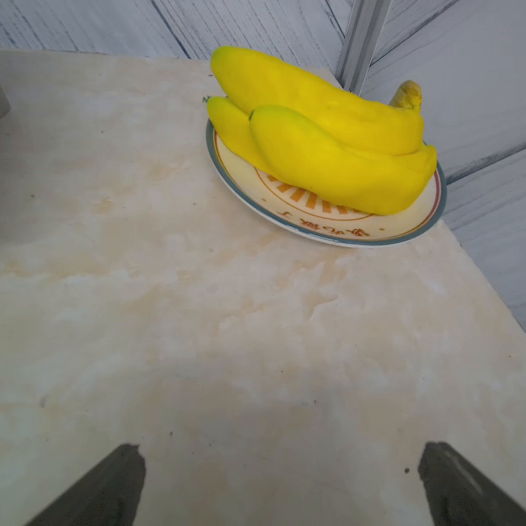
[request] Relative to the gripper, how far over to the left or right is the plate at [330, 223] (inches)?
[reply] 1.2 inches right
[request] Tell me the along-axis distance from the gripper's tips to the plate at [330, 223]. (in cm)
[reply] approx. 13.3 centimeters
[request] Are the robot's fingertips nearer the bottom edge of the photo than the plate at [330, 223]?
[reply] yes
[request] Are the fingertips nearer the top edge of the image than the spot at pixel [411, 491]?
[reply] yes
